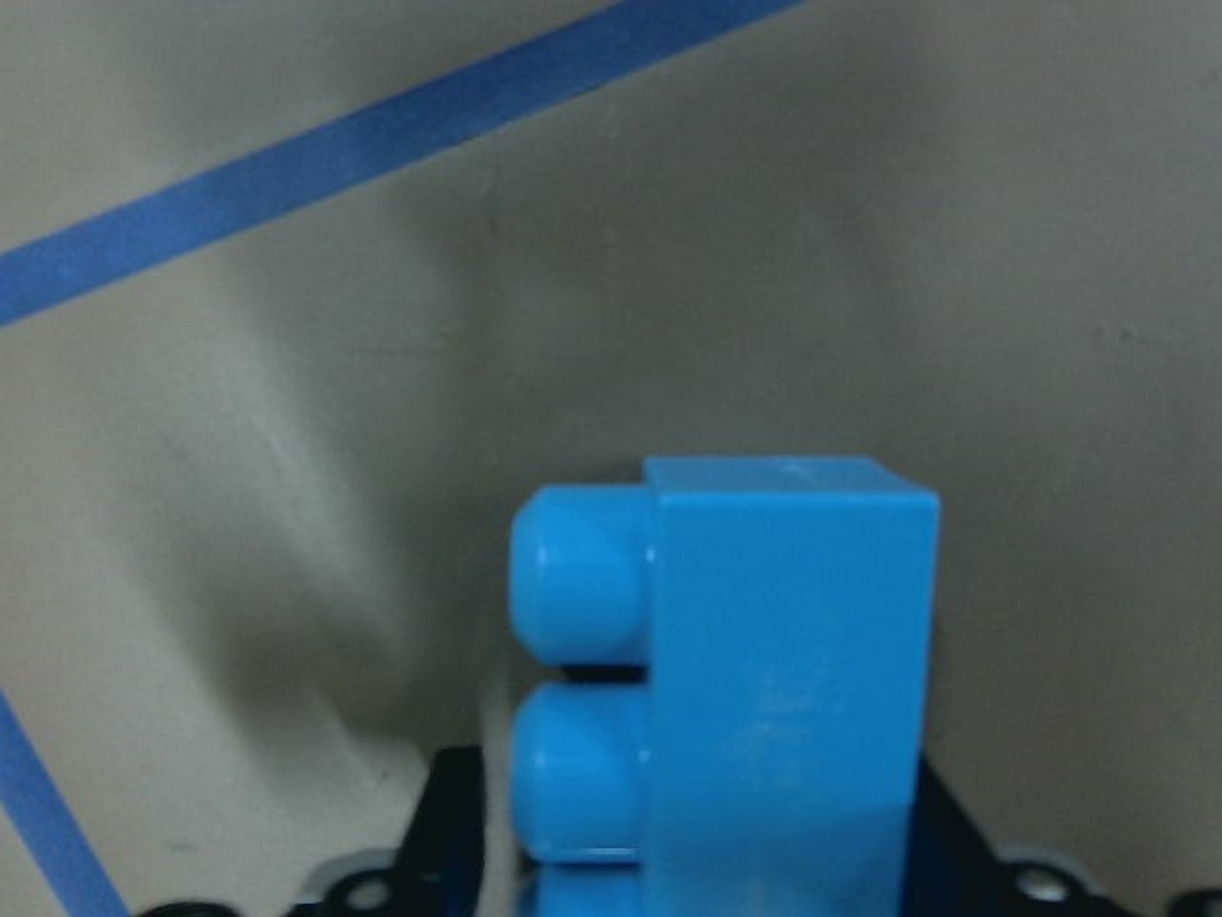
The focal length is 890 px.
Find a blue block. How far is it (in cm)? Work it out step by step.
Location: (745, 782)
Edge pixels: (548, 686), (923, 686)
Apparent size = 923 - 548 = 375 px
Real size: about 5.6 cm
Depth = focal length * real size / apparent size = 890 * 5.6 / 375 = 13.3 cm
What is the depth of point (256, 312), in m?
0.141
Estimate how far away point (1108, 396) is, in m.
0.155
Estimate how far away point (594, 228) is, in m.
0.143
